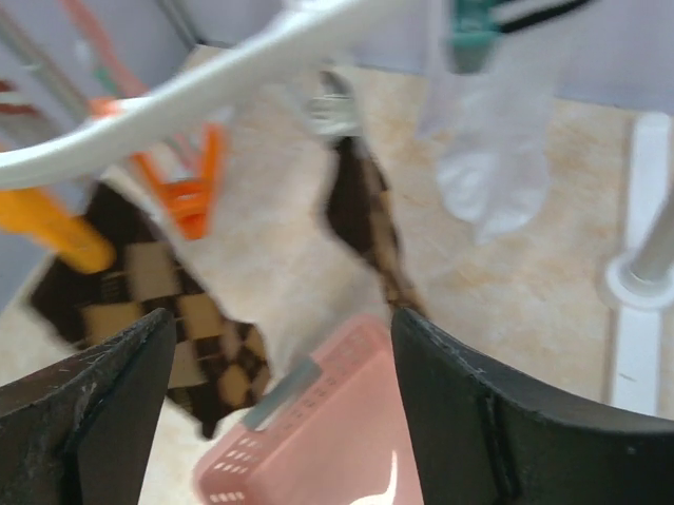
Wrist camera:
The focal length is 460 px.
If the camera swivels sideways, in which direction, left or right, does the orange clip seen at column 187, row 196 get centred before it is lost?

Left.

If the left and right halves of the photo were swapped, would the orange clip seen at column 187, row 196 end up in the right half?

Yes.

